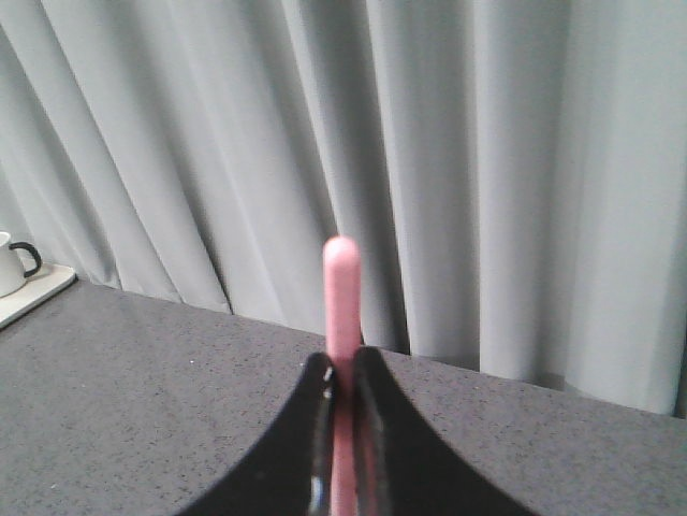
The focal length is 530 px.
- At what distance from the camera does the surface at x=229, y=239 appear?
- about 71.3 cm
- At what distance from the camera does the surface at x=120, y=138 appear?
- about 65.3 cm
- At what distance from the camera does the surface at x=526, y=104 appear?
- about 45.0 cm
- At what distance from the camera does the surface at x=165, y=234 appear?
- about 72.2 cm
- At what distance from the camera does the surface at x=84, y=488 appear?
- about 53.7 cm
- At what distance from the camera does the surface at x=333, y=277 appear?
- about 10.2 cm
